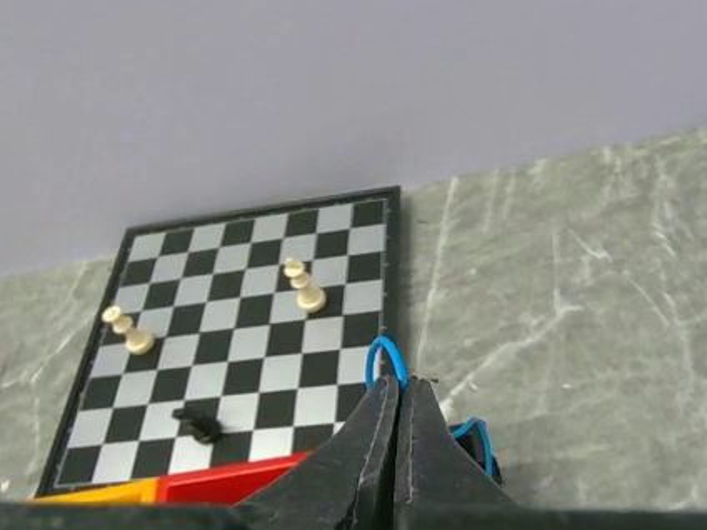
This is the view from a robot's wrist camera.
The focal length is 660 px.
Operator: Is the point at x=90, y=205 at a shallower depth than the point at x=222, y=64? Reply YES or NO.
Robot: NO
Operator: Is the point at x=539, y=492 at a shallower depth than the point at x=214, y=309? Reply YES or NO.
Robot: YES
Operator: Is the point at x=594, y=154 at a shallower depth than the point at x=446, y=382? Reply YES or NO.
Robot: NO
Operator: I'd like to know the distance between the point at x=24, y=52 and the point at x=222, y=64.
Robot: Estimated: 16.8 cm.
